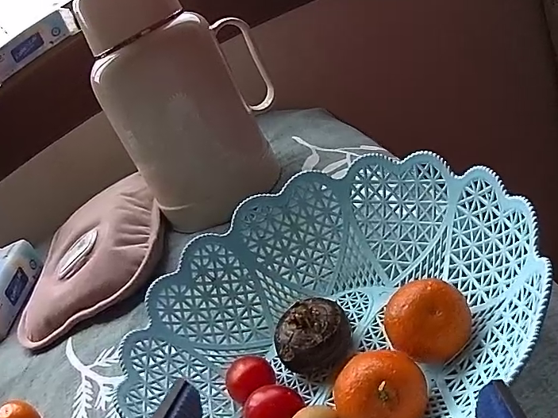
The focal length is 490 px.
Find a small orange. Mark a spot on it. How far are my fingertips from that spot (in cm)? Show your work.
Where the fingertips would meet: pixel (338, 399), depth ≈ 12.9 cm
Small orange: pixel (381, 387), depth ≈ 18.9 cm
Forward = object depth - fingertip depth = 18.9 - 12.9 = 6.0 cm
Right of the fingertips ≈ 1.7 cm
Down from the fingertips ≈ 1.2 cm
Distance = sqrt(forward^2 + right^2 + down^2) = sqrt(6.0^2 + 1.7^2 + 1.2^2) = 6.4 cm
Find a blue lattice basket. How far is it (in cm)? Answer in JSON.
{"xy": [350, 236], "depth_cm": 30.4}
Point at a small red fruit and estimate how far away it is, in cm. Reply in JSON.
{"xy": [267, 412], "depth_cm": 21.7}
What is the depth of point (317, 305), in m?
0.256
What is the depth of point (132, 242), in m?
0.401
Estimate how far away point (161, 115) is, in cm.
38.2
